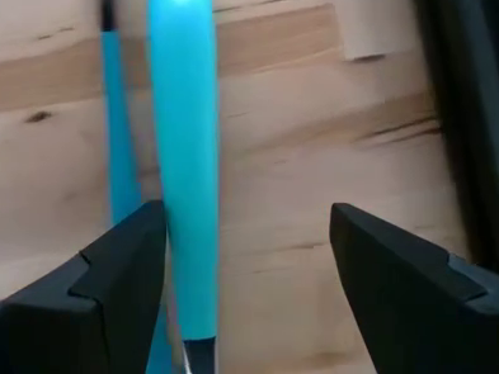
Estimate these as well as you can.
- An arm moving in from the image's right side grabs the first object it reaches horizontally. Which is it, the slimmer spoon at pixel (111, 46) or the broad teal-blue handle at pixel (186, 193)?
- the broad teal-blue handle
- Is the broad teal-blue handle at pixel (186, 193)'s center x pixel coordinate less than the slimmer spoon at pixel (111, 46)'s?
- no
